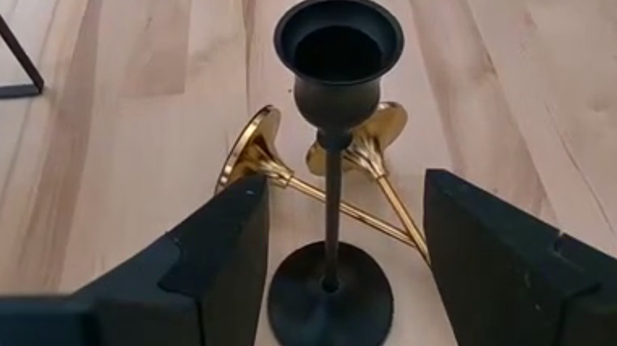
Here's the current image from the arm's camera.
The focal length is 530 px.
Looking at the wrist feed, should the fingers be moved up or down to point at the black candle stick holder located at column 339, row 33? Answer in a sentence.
Judging by the wrist camera, the tool tip reaches alignment with the black candle stick holder located at column 339, row 33 by moving up.
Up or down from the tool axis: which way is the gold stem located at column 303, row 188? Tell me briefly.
Move the gripper down.
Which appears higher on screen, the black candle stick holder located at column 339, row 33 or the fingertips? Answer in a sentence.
In the photo, the black candle stick holder located at column 339, row 33 appears higher than the fingertips.
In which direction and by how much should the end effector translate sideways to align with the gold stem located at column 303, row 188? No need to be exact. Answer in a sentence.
Taken left-right from the claw, the gold stem located at column 303, row 188 is located 10 millimeters left.
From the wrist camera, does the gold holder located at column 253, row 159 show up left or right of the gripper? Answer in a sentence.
Compared with the jaws, the gold holder located at column 253, row 159 is off to the left.
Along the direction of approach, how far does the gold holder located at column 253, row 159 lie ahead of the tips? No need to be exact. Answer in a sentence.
Ignoring sideways offset, the gold holder located at column 253, row 159 is ahead of the fingertips along the approach axis by 165 millimeters.
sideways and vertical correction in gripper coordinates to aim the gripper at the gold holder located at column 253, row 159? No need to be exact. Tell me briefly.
The gripper should go 38 millimeters left and 71 millimeters down.
